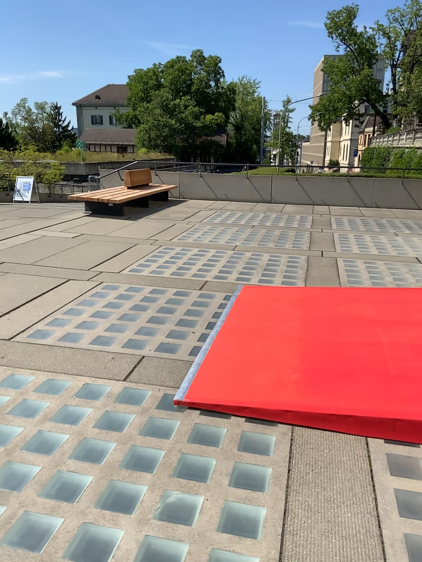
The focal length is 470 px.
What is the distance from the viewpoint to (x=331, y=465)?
2305 millimetres

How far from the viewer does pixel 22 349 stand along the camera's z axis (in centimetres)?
356

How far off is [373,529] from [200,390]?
4.24ft

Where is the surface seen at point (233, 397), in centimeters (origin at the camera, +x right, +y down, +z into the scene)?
(14, 74, 281)

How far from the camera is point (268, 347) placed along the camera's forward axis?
3.52 metres

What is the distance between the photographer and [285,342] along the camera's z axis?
3584 millimetres

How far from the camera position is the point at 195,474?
7.40 ft

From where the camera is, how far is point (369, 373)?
3014mm

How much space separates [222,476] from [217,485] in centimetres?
7

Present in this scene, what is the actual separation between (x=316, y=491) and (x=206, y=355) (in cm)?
145

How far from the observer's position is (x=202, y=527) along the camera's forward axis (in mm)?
1932

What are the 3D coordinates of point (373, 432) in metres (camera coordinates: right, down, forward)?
(0.88, 0.85, 2.51)

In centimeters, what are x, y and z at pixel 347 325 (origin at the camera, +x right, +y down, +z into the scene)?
(113, 41, 384)

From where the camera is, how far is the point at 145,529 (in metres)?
1.92

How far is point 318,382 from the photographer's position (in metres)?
2.94
